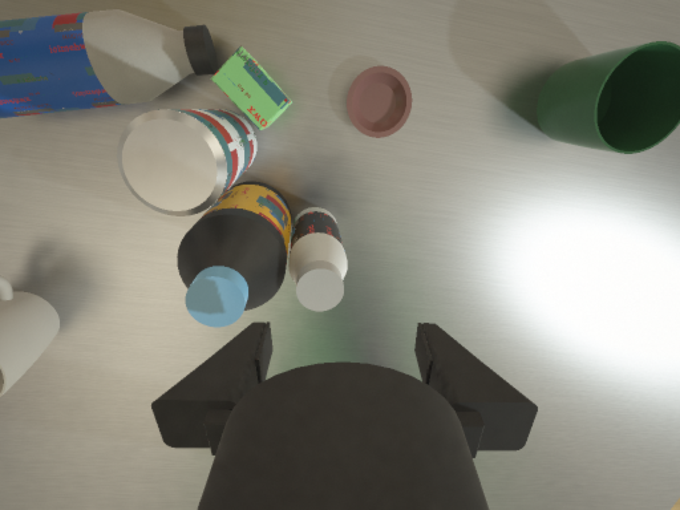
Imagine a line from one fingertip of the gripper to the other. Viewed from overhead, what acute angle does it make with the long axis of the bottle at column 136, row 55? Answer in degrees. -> 6 deg
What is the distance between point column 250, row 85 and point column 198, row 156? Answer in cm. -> 7.5 cm
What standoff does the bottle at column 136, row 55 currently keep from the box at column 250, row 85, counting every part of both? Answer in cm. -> 0.8 cm
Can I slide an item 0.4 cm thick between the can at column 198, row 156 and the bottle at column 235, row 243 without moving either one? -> yes
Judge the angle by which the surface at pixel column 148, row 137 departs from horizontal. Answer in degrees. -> 0 deg
